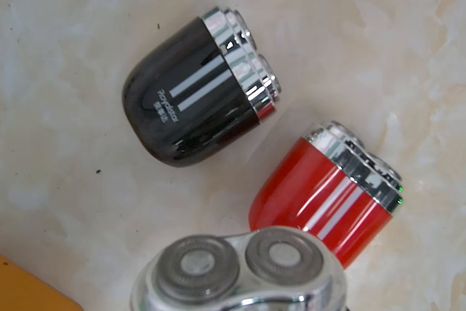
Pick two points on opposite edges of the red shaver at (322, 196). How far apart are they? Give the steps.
True span ~ 5.2 cm
Edge pixels: (280, 164), (374, 236)
Span in pixels = sqrt((374 - 280)**2 + (236 - 164)**2) = 118 px
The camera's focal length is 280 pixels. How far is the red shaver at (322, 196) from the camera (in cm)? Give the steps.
Depth = focal length * true span / span in pixels = 280 * 5.2 / 118 = 12.3 cm
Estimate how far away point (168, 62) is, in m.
0.128
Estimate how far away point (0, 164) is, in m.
0.168
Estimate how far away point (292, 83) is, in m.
0.157
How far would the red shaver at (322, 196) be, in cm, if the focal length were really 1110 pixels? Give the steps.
Depth = focal length * true span / span in pixels = 1110 * 5.2 / 118 = 48.9 cm
